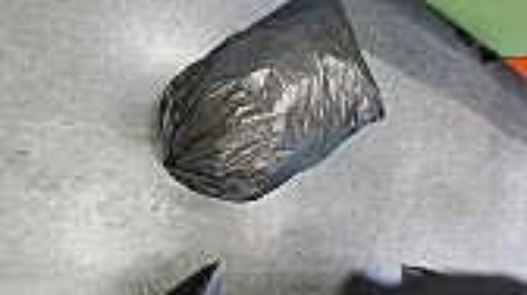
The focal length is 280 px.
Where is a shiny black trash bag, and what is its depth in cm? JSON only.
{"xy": [271, 105], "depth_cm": 36.8}
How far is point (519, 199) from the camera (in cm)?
108.8
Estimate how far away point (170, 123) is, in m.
0.406
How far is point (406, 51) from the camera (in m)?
0.805
